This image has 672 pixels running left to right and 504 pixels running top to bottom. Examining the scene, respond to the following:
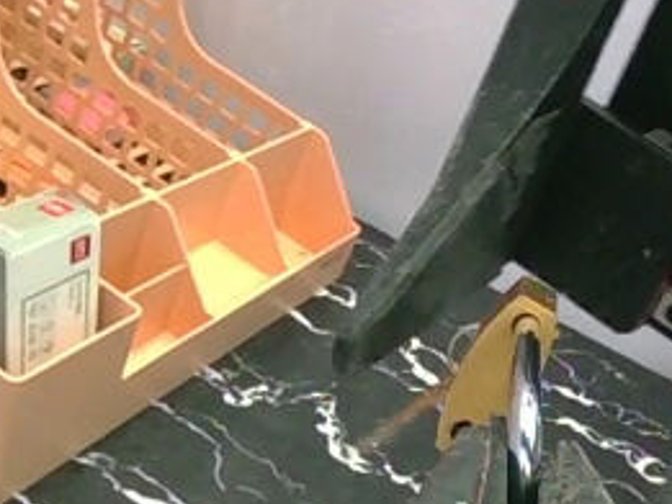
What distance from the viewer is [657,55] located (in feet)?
0.87

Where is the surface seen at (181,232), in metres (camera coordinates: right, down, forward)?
(-0.089, -0.011, 0.698)

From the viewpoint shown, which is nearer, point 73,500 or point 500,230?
point 500,230

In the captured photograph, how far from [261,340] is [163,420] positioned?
101 millimetres

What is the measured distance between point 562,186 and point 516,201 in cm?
2.1

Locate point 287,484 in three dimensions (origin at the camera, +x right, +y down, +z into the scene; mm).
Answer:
(-26, 130, 629)

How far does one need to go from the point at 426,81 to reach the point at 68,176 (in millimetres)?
284

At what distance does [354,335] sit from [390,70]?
0.64 meters

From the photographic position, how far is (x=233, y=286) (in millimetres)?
718

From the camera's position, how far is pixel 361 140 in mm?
883

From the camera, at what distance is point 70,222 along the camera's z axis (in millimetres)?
536

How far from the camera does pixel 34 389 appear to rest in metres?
0.53

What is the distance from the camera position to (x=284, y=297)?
730 millimetres

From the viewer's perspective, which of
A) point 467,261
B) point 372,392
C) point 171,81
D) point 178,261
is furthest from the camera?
point 171,81

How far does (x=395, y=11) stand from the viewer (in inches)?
32.69

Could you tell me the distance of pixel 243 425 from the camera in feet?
2.15

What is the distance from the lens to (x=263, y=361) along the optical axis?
0.70 m

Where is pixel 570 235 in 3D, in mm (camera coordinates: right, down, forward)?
(60, -4, 279)

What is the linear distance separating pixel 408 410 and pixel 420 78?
266 mm

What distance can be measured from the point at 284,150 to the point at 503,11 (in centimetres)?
19.3

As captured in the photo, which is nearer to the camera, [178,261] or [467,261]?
[467,261]

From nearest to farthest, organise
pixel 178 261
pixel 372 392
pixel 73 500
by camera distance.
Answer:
pixel 73 500
pixel 178 261
pixel 372 392

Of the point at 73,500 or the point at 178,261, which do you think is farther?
the point at 178,261
